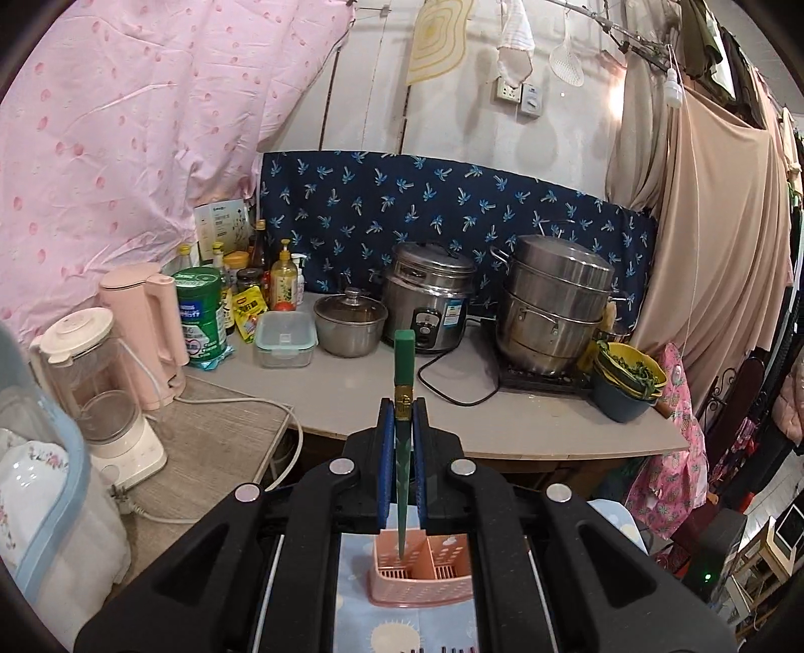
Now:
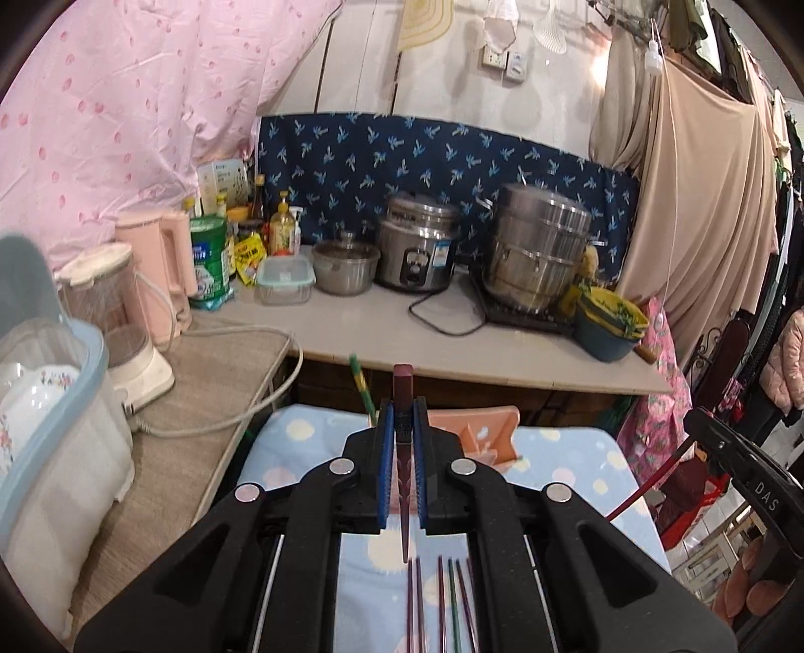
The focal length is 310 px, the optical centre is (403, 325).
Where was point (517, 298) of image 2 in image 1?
[532, 359]
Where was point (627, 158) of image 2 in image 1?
[645, 197]
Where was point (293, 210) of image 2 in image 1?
[295, 257]
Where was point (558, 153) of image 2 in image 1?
[575, 195]
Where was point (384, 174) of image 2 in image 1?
[392, 219]
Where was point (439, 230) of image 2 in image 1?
[451, 288]
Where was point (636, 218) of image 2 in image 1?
[654, 261]
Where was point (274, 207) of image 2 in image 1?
[276, 253]
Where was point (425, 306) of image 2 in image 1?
[435, 369]
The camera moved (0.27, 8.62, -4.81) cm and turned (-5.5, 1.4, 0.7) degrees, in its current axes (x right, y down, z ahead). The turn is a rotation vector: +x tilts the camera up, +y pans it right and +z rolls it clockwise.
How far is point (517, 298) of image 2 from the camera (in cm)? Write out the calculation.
In image 1: (532, 359)
Lens distortion: too large to triangulate
Estimated depth ≈ 77.8 cm
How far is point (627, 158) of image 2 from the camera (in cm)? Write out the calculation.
In image 1: (645, 197)
Lens distortion: too large to triangulate
Estimated depth ≈ 83.1 cm
